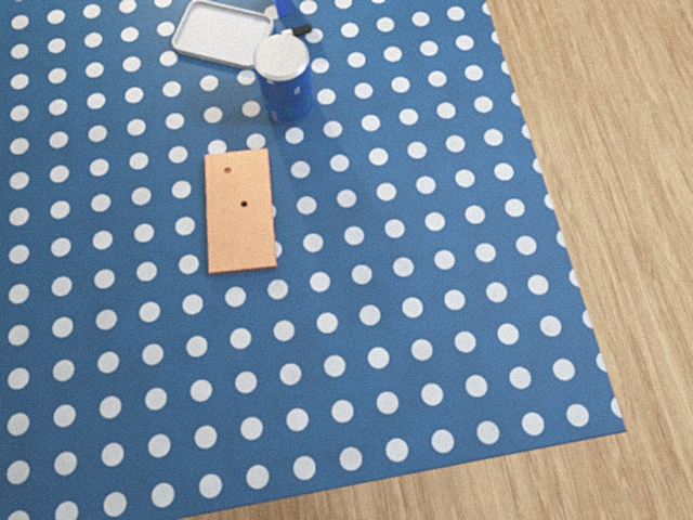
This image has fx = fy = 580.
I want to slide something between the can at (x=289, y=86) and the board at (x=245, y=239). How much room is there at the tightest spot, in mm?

50

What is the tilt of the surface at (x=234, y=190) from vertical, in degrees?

90

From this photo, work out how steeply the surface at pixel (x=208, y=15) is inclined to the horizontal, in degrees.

0

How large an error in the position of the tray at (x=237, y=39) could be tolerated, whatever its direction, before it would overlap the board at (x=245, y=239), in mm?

147

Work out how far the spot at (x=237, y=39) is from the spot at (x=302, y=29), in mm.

103

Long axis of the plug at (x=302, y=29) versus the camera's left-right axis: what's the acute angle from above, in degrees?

19

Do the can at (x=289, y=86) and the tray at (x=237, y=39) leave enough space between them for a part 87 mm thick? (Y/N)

N.

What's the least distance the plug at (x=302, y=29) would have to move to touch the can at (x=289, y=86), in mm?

77

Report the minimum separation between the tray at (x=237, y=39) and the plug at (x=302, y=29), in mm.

18

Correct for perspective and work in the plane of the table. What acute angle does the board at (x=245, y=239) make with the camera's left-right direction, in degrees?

84

